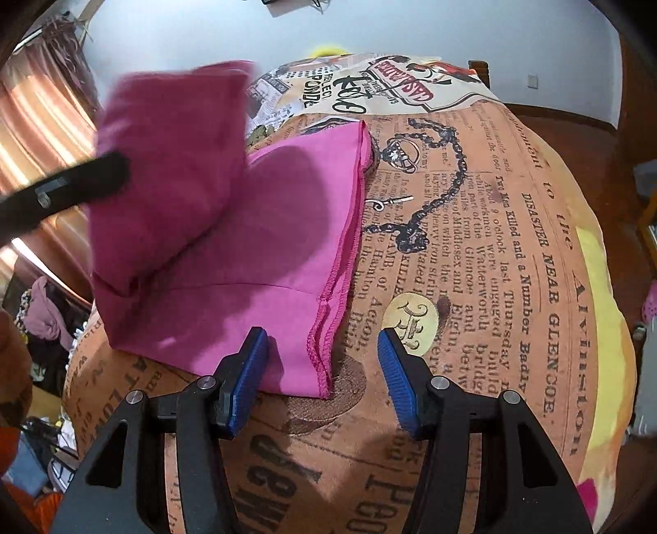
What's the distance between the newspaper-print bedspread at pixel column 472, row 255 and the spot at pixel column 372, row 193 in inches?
4.2
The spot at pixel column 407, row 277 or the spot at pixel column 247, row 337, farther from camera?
spot at pixel column 407, row 277
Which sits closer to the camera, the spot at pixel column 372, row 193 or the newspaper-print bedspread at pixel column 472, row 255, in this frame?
newspaper-print bedspread at pixel column 472, row 255
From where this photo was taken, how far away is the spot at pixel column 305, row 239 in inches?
5.8
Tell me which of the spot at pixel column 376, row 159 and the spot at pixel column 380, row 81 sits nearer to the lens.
spot at pixel column 376, row 159
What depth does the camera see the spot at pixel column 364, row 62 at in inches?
18.9
